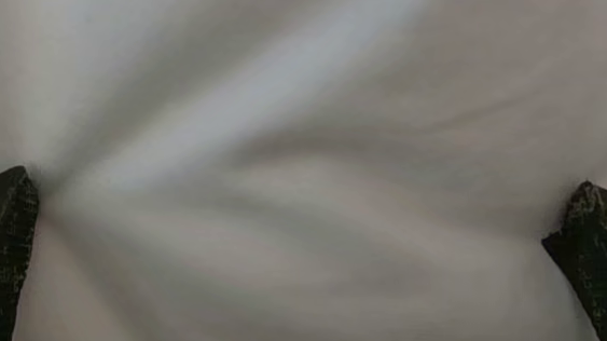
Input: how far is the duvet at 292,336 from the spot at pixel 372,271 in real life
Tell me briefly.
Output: The Euclidean distance from the spot at pixel 372,271 to the duvet at 292,336 measures 0.019 m.
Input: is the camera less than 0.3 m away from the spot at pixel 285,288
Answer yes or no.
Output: Yes
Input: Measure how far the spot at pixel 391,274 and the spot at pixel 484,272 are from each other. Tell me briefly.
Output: Going straight from the spot at pixel 391,274 to the spot at pixel 484,272 covers 0.019 m.
